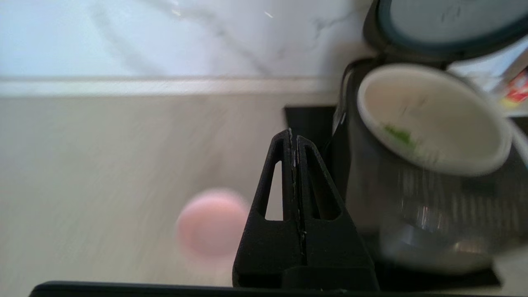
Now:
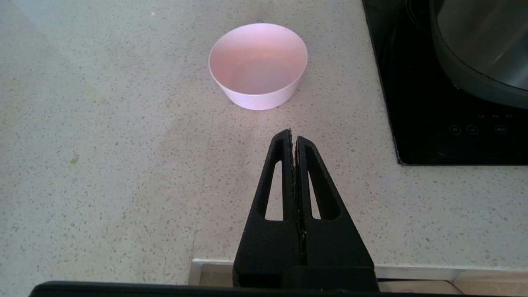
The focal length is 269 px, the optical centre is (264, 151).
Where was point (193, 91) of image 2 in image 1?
[165, 244]
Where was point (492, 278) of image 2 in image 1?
out of view
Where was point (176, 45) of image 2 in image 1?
[149, 196]
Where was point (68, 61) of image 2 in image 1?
[47, 214]
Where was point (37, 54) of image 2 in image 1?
[15, 207]
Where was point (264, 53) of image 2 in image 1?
[223, 207]
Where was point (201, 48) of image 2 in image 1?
[171, 198]
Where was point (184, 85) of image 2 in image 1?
[157, 237]
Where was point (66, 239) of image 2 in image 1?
out of view
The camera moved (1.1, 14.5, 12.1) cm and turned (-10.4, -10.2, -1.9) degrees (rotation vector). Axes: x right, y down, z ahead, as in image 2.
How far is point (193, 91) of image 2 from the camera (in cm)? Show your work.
In image 1: (165, 244)
Lens distortion: small
Without the rotation = (165, 244) rotated by (10.4, 10.2, 1.9) degrees = (218, 187)
Disparity in y = 187 - 91 = 96 px
Pixels from centre = 187 - 151 = 36 px
Depth = (focal length * move down - pixels from centre * move ahead) / disparity = (269 * 14.5 - 36 * 12.1) / 96 = (3900.5 - 435.6) / 96 = 3464.9 / 96 = 36.1 cm
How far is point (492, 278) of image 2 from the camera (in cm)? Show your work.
In image 1: out of view, so can't triangulate
Depth ≈ 24.7 cm
